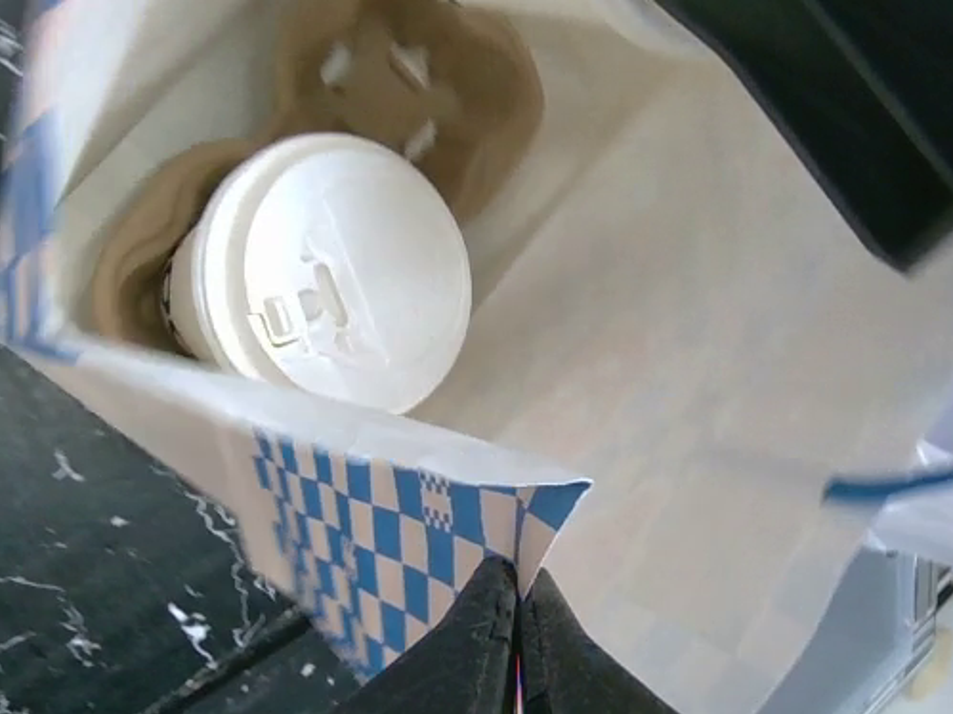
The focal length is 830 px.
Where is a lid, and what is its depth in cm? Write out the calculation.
Position in the image: (337, 291)
Opposite edges: (202, 227), (470, 303)
Size in pixels = √((470 − 202)² + (303 − 227)²) = 279 px
Real size ≈ 8.1 cm
Depth = focal length × real size ÷ size in pixels = 830 × 8.1 ÷ 279 = 24.1 cm
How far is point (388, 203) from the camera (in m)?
0.250
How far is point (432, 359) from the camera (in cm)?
25.9
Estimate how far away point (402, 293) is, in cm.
25.3
